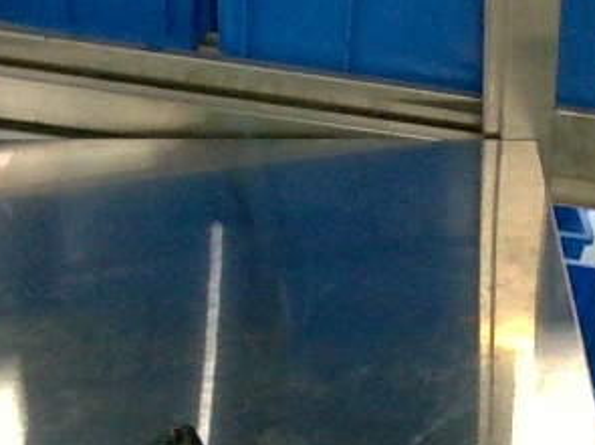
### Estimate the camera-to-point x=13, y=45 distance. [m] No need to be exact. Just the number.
0.84

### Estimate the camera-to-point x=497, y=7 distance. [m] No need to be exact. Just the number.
0.68

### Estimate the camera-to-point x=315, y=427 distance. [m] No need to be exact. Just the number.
0.42

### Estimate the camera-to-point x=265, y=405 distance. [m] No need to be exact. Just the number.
0.44

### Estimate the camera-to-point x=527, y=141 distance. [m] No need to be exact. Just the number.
0.73

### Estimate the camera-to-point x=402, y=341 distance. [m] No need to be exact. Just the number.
0.47

